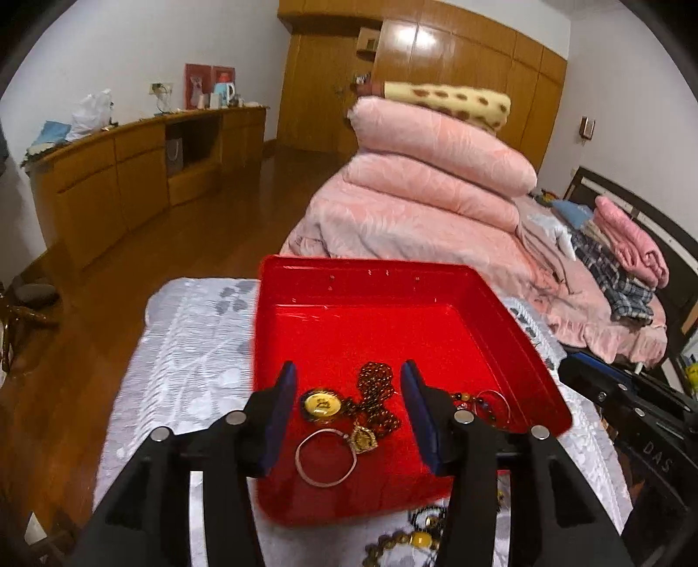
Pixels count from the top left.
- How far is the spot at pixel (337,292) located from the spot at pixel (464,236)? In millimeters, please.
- Somewhere around 579 millimeters.
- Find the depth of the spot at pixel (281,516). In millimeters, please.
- It's about 137 millimeters away.
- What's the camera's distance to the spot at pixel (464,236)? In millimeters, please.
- Roughly 724 millimeters from the viewpoint.
